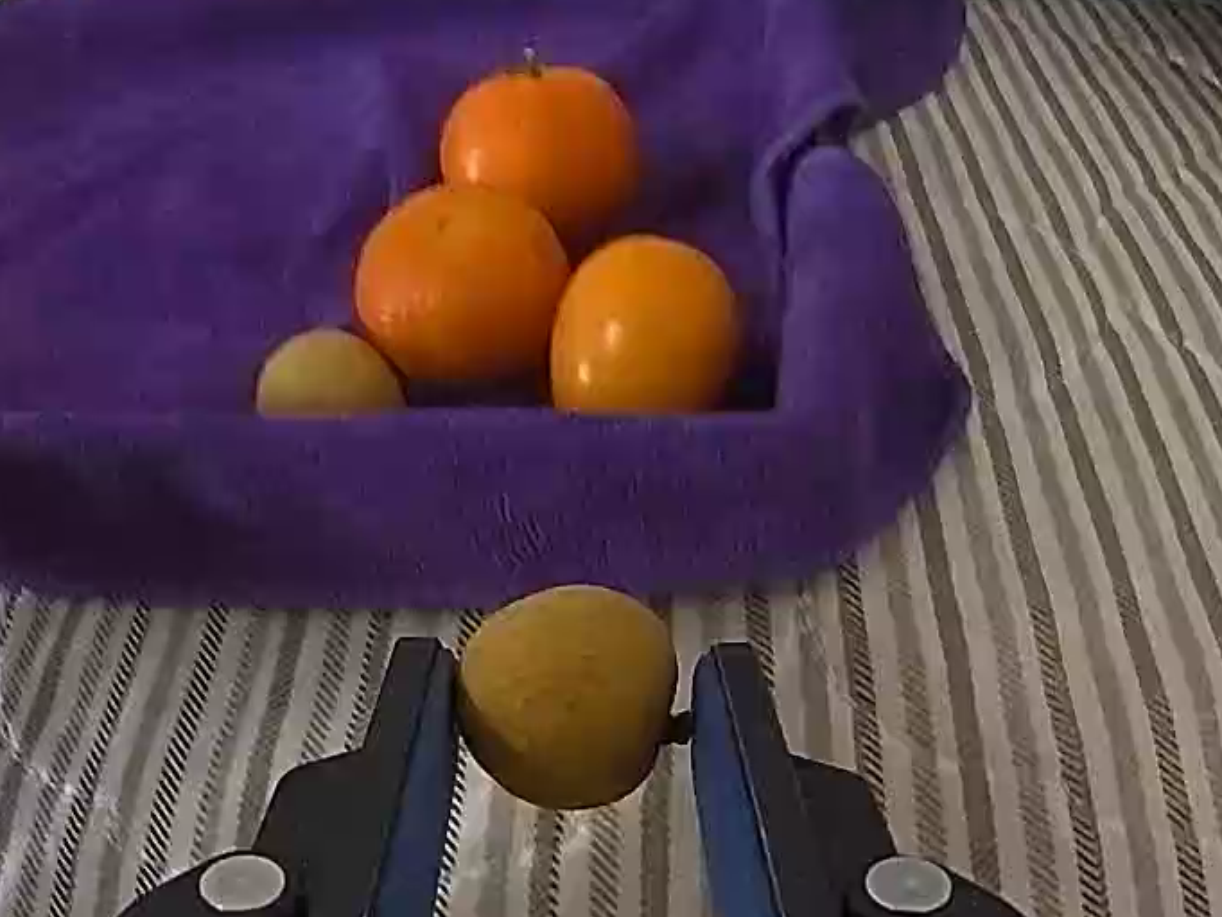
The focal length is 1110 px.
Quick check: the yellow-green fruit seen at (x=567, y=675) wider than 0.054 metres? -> No.
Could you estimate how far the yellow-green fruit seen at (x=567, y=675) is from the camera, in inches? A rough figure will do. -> That's 4 inches.
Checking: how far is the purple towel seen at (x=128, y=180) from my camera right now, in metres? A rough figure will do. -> About 0.29 metres from the camera.
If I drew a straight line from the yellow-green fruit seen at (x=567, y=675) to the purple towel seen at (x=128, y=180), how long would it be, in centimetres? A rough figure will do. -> It's about 23 centimetres.
